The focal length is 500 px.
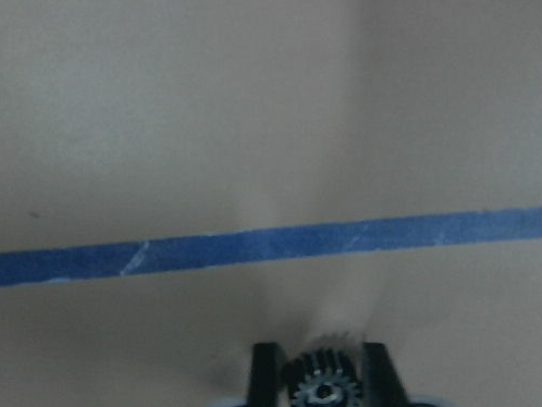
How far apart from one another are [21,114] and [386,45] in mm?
94

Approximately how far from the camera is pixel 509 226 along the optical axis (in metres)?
0.148

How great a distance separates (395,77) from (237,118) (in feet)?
0.140

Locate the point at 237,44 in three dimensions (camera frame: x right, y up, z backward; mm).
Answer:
(-8, 40, -126)

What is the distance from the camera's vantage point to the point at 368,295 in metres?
0.152

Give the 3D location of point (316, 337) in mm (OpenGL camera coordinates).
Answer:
(14, -41, -155)

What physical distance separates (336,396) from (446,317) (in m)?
0.042

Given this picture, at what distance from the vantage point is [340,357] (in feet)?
0.509

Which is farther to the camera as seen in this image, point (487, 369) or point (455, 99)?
point (487, 369)

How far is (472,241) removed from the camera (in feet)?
0.488

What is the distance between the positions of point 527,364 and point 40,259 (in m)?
0.154

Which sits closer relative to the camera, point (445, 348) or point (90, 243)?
point (90, 243)

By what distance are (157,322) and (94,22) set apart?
0.275 ft

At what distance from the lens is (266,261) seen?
0.146 meters

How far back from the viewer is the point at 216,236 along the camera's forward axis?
5.58 inches

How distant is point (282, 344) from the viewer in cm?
15.5

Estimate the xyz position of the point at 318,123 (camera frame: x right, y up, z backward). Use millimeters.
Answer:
(13, 21, -134)

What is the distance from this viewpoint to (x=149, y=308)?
0.147 meters

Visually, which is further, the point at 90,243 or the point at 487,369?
the point at 487,369

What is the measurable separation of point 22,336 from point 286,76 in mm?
105

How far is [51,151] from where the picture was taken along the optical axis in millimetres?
131
